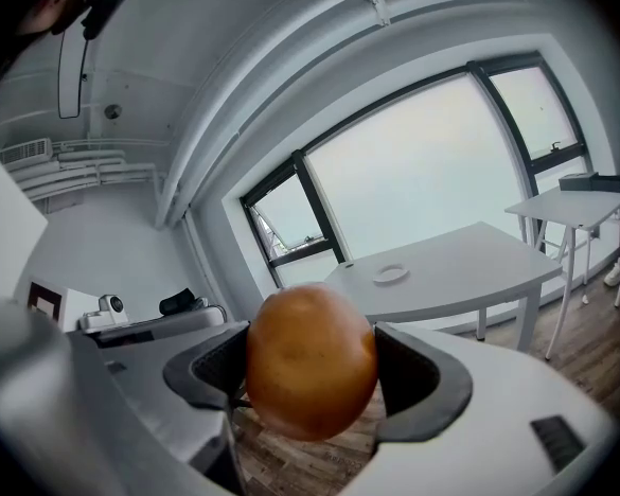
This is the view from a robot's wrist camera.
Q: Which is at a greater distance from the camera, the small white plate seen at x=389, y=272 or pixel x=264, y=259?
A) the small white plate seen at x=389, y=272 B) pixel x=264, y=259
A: B
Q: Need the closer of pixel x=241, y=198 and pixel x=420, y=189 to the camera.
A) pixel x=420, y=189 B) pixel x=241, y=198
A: A
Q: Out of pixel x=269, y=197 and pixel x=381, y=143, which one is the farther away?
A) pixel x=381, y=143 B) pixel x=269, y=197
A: B
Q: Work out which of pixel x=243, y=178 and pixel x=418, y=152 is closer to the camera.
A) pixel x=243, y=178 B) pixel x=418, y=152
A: B
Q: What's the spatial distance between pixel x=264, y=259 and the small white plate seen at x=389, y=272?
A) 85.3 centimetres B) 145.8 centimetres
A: B
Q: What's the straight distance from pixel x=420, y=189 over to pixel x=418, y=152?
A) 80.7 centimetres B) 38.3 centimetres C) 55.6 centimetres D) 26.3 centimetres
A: D
